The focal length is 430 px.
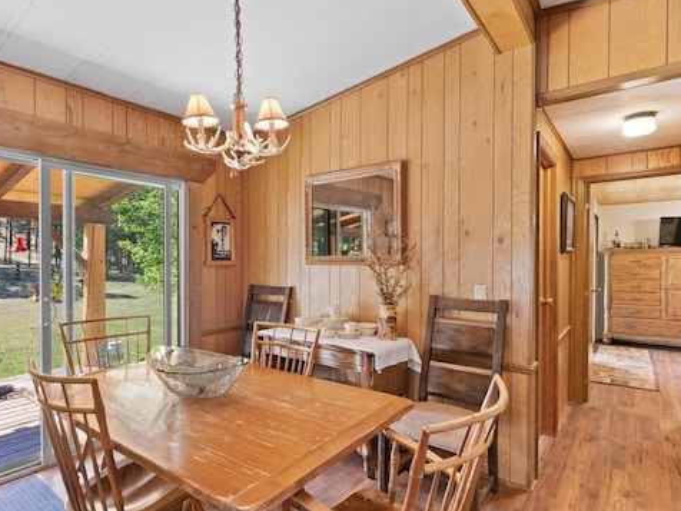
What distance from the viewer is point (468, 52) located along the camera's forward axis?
2.82 meters

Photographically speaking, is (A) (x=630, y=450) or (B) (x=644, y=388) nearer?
(A) (x=630, y=450)

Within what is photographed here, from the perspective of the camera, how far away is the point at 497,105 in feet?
8.86

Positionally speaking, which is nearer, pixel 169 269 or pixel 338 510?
pixel 338 510

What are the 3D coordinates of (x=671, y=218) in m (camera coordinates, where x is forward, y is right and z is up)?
(7.09, 5.08, 0.56)

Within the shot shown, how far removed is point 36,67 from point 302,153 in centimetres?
196

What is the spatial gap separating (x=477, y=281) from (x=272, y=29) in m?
1.94

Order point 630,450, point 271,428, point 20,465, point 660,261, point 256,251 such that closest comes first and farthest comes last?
point 271,428, point 20,465, point 630,450, point 256,251, point 660,261

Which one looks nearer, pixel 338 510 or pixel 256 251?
pixel 338 510

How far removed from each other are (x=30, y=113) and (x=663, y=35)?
3.50 meters

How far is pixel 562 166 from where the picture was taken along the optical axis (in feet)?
12.5

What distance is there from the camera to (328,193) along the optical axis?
3498 mm

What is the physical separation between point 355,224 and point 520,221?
1.18 meters

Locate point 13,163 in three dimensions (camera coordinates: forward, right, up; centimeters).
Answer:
(258, -210, 59)

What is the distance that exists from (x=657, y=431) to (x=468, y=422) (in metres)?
3.47

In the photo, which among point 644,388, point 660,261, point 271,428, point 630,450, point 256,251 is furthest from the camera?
point 660,261

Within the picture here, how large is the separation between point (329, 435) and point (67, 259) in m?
2.29

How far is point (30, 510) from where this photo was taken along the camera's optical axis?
7.05 ft

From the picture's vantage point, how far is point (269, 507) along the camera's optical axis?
105cm

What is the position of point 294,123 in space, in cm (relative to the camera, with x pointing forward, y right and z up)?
(376, -42, 116)

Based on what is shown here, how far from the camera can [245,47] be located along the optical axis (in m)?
2.59

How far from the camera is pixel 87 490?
1.33m

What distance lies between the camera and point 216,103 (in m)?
3.30
